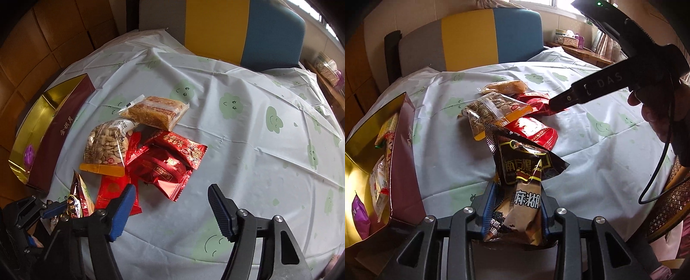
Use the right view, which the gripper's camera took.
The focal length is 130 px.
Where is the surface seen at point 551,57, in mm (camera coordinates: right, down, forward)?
(248, -613, 703)

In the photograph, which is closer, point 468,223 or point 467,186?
point 468,223

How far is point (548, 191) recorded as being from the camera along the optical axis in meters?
0.126

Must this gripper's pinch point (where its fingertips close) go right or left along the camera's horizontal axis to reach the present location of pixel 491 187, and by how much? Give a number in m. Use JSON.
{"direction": "left", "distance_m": 0.018}

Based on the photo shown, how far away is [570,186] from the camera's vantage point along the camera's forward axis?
12.9cm

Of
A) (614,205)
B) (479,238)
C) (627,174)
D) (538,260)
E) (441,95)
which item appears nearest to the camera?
(479,238)

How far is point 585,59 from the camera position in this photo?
72.0 centimetres

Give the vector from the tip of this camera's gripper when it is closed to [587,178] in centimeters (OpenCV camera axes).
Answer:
(8.4, -0.2, 0.3)

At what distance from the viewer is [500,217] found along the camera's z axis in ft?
0.272

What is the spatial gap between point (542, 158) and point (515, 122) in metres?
0.080

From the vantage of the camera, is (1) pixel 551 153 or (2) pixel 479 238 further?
(1) pixel 551 153

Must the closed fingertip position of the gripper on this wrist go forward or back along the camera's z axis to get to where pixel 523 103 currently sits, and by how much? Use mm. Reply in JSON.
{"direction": "forward", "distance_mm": 37}

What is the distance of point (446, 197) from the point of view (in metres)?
0.119

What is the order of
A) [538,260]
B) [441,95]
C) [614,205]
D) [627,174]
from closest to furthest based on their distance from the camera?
[538,260] < [614,205] < [627,174] < [441,95]

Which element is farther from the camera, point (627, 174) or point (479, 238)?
point (627, 174)

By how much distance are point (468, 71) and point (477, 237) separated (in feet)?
1.429

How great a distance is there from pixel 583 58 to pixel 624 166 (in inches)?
38.38

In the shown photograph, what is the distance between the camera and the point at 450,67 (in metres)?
0.709

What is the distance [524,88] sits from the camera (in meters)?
0.221

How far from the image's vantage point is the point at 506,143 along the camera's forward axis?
113mm

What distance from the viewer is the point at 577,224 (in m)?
0.060

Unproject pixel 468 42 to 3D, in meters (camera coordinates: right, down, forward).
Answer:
(-0.304, -0.721, 0.637)

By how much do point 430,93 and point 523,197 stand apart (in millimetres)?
336

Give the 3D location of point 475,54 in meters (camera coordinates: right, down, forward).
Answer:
(-0.267, -0.654, 0.708)

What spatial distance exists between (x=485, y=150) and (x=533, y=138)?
2.30 inches

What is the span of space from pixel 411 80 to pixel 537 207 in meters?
0.603

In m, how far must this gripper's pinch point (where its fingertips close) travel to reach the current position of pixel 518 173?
0.037
